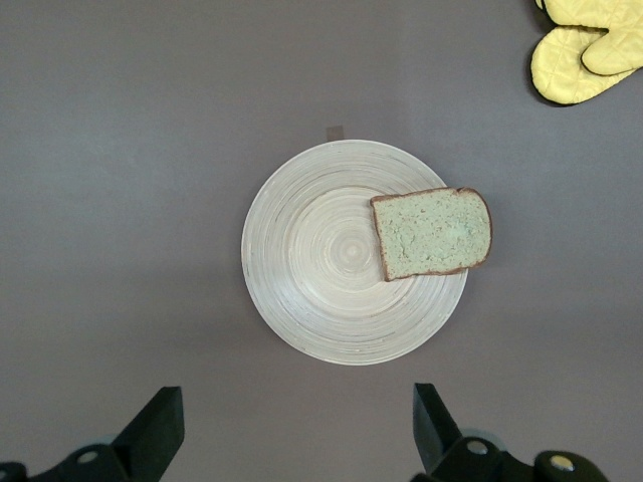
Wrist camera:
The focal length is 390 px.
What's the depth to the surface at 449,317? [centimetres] 55.2 centimetres.
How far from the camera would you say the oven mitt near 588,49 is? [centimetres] 48.1 centimetres.
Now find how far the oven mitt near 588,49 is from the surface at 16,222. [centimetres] 82.0 centimetres.
